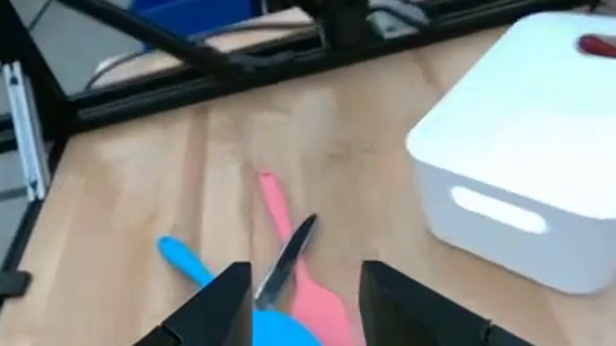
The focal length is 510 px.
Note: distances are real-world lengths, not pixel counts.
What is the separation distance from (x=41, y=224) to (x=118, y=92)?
0.20 m

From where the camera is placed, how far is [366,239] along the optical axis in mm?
396

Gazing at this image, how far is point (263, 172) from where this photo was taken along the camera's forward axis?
47.5 cm

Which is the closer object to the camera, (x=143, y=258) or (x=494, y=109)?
(x=494, y=109)

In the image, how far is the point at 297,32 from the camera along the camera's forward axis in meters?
0.65

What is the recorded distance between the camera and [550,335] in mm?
315

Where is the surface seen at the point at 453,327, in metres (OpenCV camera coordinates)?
(0.021, 0.022, 0.075)

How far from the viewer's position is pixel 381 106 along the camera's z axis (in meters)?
0.52

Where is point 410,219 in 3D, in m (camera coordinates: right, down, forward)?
(0.078, 0.036, 0.402)

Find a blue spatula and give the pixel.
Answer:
[256, 332]

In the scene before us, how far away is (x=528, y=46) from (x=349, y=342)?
0.26 metres

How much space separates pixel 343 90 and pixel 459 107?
0.21 meters

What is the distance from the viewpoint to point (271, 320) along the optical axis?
12.70 inches

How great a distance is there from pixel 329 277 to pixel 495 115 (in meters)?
0.16

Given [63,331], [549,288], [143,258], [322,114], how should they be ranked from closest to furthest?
[549,288] → [63,331] → [143,258] → [322,114]

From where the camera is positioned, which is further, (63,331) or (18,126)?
(18,126)

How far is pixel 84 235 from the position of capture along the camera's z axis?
0.46 metres

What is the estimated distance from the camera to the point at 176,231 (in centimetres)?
44.1
